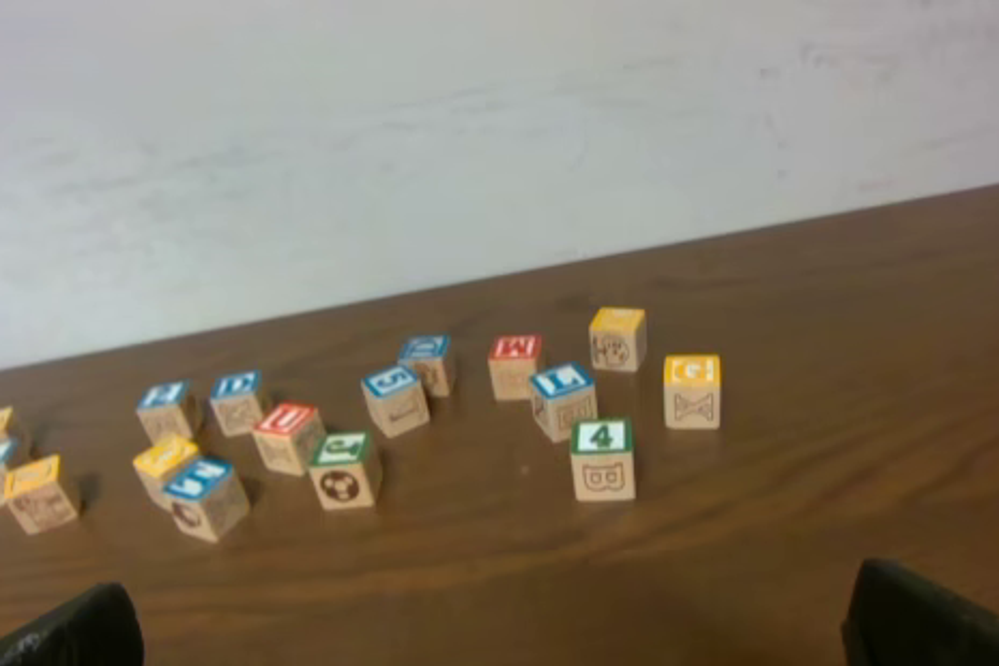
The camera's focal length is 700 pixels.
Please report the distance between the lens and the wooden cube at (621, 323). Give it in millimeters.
446 mm.
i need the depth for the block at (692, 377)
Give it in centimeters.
38.1 cm.
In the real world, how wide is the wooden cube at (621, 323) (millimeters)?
34 mm.
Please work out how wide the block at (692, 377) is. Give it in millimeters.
29 mm.
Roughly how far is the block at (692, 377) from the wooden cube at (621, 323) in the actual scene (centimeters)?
7.8 cm.
